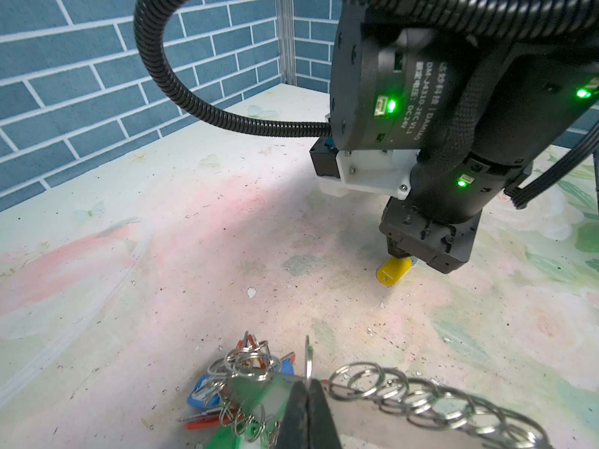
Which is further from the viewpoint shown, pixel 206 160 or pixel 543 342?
pixel 206 160

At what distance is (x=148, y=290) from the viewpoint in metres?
0.276

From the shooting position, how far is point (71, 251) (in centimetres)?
32.5

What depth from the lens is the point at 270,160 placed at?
0.461m

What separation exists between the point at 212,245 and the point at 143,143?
1.177 ft

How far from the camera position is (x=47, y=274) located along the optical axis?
300 millimetres

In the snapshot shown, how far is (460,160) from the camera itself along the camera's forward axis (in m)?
0.129

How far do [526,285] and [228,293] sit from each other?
320 mm

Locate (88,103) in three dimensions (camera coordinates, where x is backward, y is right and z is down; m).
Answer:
(-0.453, -0.357, -0.191)

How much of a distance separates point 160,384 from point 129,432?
0.034 m

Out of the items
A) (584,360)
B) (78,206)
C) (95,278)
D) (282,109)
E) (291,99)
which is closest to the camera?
(584,360)

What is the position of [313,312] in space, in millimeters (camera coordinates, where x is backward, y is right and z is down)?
(-249, 14, 84)

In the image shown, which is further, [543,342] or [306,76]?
[306,76]

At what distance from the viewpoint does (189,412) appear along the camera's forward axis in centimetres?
19.2

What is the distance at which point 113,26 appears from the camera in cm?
44.9

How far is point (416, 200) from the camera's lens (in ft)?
0.579

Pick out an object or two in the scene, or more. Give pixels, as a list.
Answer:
- keyring (421,397)

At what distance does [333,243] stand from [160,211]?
255 mm
